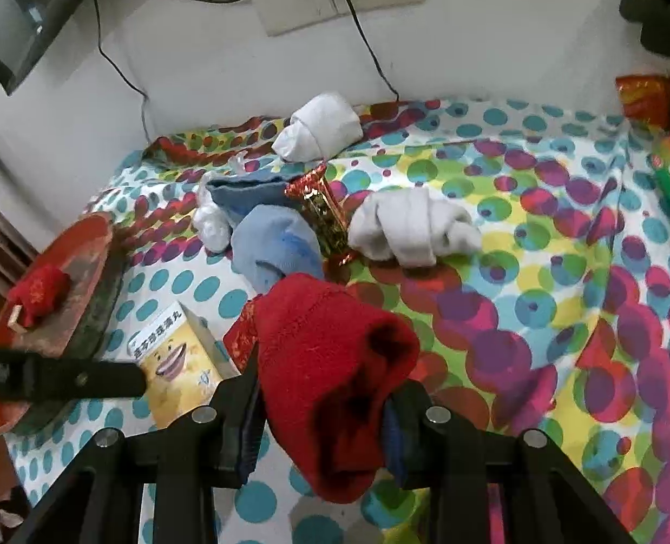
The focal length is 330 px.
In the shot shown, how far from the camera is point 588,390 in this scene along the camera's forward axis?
11.8cm

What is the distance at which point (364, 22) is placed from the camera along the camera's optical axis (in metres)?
0.253

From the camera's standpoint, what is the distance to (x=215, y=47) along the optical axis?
314 mm

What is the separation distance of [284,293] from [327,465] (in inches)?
2.23

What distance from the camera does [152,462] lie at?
0.204ft

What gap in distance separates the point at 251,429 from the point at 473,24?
333 millimetres

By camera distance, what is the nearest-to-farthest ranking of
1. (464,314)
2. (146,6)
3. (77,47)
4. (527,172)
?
(464,314) → (527,172) → (146,6) → (77,47)

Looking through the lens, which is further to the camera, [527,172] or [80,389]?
[527,172]

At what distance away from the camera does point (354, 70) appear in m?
0.301

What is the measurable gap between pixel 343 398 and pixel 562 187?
21.6cm

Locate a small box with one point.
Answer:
(16, 319)

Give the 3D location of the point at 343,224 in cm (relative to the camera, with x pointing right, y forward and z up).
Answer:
(0.6, 20.6, 3.0)

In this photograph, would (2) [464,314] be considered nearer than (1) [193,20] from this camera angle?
Yes

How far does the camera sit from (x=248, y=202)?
213 mm

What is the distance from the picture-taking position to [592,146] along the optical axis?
0.204 meters

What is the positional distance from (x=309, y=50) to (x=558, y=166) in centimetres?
26.6

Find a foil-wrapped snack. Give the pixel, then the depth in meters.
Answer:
(322, 208), 0.203 meters

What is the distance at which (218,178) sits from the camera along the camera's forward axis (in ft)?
0.679

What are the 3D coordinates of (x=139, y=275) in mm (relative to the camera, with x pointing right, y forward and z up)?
(-193, 291, -4)
